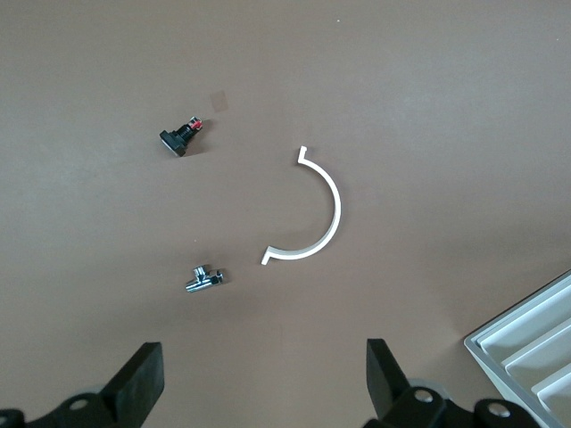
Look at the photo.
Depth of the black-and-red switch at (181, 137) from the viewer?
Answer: 0.51 m
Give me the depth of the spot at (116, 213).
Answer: 0.57 m
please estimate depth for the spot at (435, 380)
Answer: 0.59 m
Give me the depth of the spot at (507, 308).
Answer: 0.56 m
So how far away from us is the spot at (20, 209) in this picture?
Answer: 0.57 m
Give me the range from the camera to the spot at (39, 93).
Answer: 0.54 m
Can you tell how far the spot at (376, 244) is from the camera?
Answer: 0.56 m
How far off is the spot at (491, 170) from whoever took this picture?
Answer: 0.54 m
